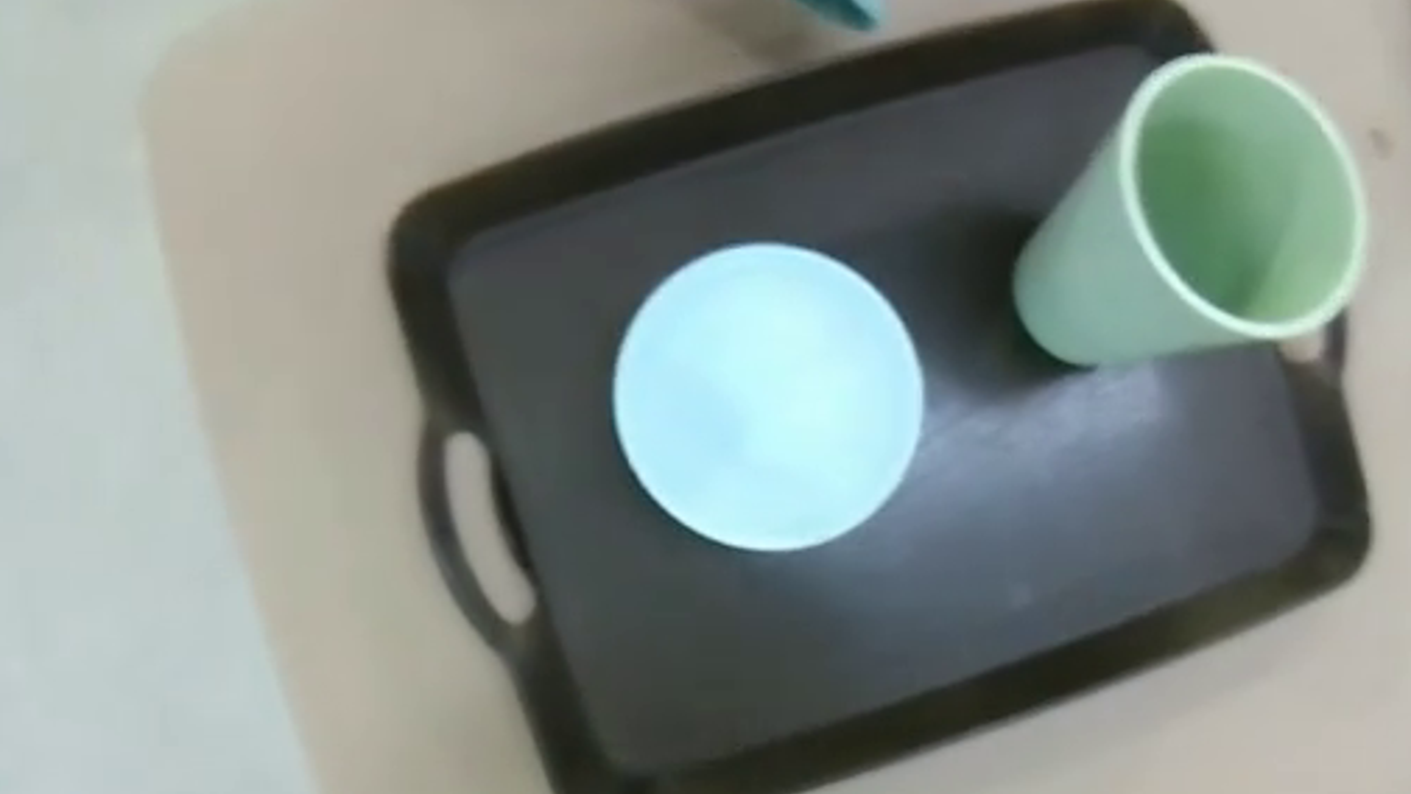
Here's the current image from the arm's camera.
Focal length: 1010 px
Q: In the image, is the pale green cup at (1208, 227) down or up with respect to the matt pale blue bowl at (766, 367)?
A: up
Q: Is the gripper opening of 30 centimeters too narrow to fit around the matt pale blue bowl at (766, 367)?
A: No
Q: To reach the matt pale blue bowl at (766, 367), which vertical direction in the picture must the dark tray at (1091, 521) travel?
A: up
Q: Getting the pale green cup at (1208, 227) to the matt pale blue bowl at (766, 367) means moving it which way on screen, right or left?
A: left
Q: For a robot that picked up the dark tray at (1091, 521), which way would it carry it to reach the matt pale blue bowl at (766, 367), left or right in the frame?
A: left
